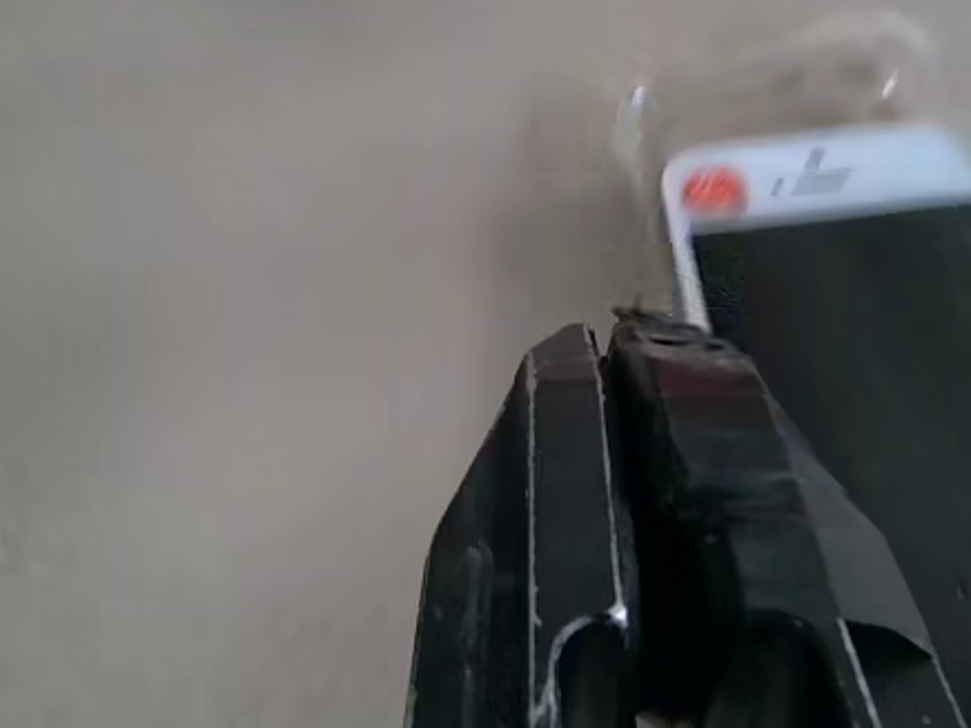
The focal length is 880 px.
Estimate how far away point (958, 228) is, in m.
0.15
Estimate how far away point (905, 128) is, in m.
0.16
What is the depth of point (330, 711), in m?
0.13
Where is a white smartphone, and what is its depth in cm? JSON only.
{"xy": [858, 257], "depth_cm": 14.8}
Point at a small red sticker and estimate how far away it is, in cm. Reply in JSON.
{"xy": [716, 190], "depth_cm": 15.6}
